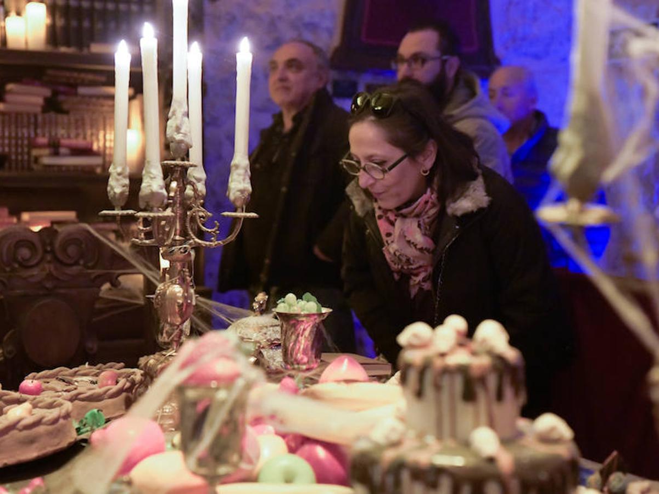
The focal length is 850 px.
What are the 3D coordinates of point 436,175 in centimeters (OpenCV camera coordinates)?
(27, -18, 213)

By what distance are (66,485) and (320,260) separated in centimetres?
241

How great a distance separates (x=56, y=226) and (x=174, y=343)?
2492 mm

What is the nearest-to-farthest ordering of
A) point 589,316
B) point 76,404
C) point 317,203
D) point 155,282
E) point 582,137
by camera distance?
1. point 582,137
2. point 76,404
3. point 589,316
4. point 155,282
5. point 317,203

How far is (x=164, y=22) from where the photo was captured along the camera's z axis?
3784mm

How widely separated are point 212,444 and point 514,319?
1.55 meters

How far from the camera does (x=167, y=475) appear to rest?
0.79m

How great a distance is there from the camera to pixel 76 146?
12.1ft

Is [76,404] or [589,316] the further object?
[589,316]

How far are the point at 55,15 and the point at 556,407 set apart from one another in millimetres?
2638

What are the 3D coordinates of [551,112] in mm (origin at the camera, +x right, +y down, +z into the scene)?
(994, -605, 3836)

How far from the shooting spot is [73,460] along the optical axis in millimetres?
1099

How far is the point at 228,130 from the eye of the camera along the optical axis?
4013 mm

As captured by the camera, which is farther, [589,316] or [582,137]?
[589,316]

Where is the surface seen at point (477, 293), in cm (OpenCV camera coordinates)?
(37, 12, 214)

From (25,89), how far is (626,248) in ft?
11.1

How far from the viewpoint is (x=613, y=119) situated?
0.59m

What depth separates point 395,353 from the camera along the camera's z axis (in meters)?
2.30

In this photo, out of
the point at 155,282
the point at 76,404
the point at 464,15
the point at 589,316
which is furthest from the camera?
the point at 464,15

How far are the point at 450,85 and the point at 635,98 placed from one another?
2.58m

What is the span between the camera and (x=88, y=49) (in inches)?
144

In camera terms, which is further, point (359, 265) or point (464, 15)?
point (464, 15)

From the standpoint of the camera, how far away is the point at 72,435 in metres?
1.11
